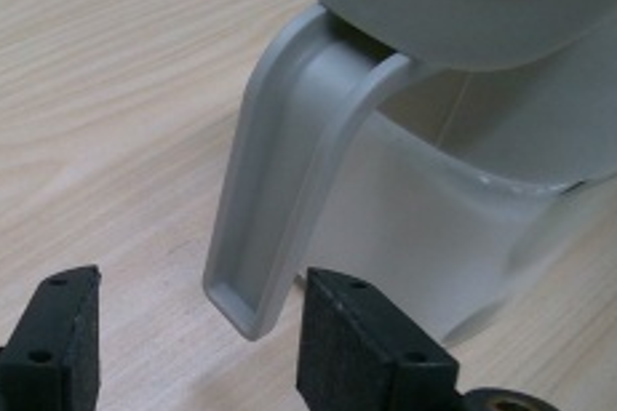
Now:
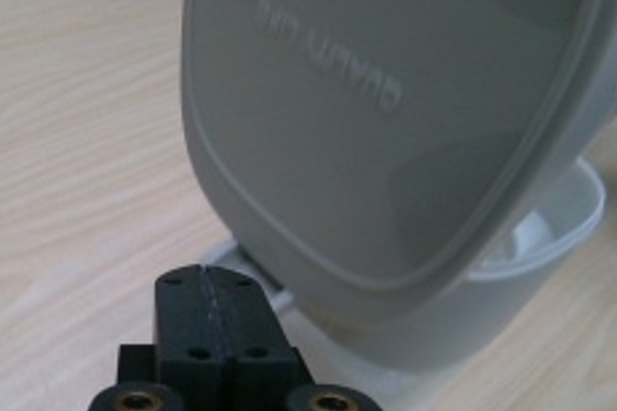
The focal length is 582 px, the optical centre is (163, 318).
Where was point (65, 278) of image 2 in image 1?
[100, 161]
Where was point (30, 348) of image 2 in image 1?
[65, 233]
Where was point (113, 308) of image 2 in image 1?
[156, 188]
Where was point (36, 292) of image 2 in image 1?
[67, 176]
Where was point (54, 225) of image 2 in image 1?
[84, 108]
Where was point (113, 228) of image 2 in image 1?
[151, 108]
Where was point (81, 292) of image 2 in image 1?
[119, 174]
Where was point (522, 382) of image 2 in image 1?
out of view
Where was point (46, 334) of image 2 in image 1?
[82, 218]
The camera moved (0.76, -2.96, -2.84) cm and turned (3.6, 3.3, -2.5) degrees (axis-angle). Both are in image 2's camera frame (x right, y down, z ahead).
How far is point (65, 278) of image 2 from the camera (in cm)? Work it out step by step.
Same point in image 1: (100, 161)
Lens distortion: small
Without the rotation = (100, 161) rotated by (-3.6, -3.3, 2.5) degrees = (73, 195)
Shift in y = 195 − 278 = -83 px
Pixels from centre = 195 − 318 = -123 px
Depth = (focal length × move down − pixels from centre × move ahead) ÷ shift = (582 × (-2.96) − (-123) × (-2.84)) ÷ (-83) = (-1722.72 − 349.32) ÷ (-83) = -2072.04 ÷ (-83) = 25.0 cm
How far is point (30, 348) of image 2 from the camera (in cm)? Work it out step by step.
Same point in image 1: (65, 233)
Lens distortion: small
Without the rotation = (65, 233) rotated by (-3.6, -3.3, 2.5) degrees = (34, 264)
Shift in y = 264 − 348 = -84 px
Pixels from centre = 264 − 318 = -54 px
Depth = (focal length × move down − pixels from centre × move ahead) ÷ shift = (582 × (-2.96) − (-54) × (-2.84)) ÷ (-84) = (-1722.72 − 153.36) ÷ (-84) = -1876.08 ÷ (-84) = 22.3 cm
